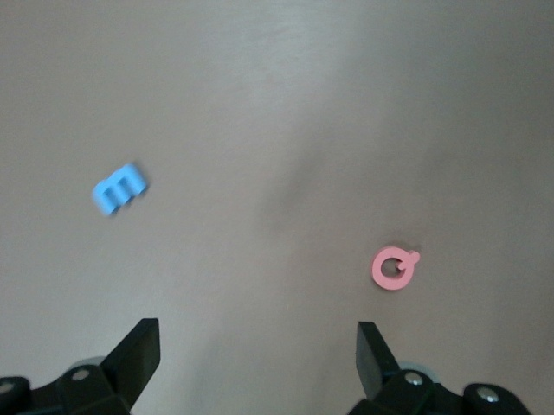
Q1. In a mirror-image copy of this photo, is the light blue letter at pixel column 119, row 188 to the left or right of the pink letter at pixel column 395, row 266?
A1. Right

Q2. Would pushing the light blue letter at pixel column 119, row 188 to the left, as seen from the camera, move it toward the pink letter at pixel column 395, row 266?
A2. No

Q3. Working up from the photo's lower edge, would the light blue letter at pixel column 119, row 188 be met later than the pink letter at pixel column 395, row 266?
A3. Yes

